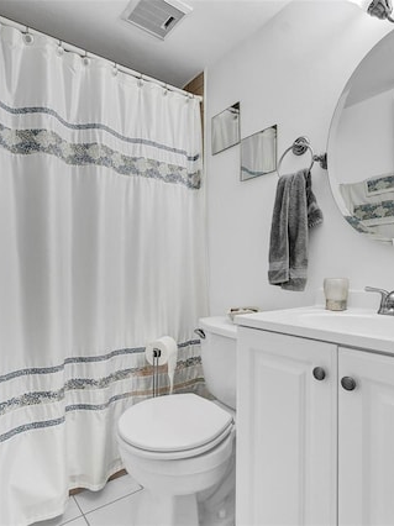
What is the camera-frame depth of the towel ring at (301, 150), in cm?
136.0
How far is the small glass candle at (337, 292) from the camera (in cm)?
114.7
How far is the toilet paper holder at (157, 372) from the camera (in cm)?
165.9
